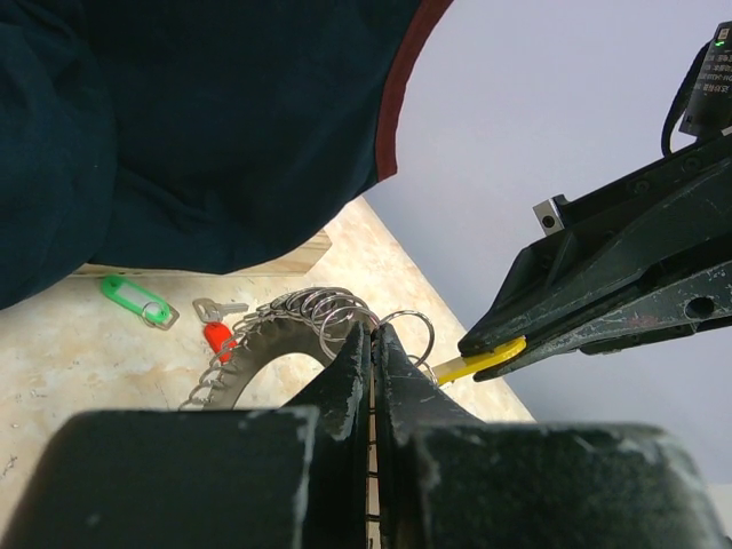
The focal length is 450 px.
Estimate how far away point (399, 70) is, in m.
0.260
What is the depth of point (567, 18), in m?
0.678
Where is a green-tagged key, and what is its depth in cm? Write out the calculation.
Position in the image: (151, 308)
Edge pixels: (105, 278), (173, 324)
Size in the image = sqrt((173 - 105)^2 + (324 - 278)^2) = 82 px
Real size: about 5.5 cm
Distance from the camera = focal length * real size / size in the image = 450 * 5.5 / 82 = 30.2 cm
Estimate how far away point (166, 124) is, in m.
0.282
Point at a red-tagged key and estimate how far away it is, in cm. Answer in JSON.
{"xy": [217, 332], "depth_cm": 34.7}
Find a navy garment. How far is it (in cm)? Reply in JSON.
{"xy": [247, 108], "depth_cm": 26.7}
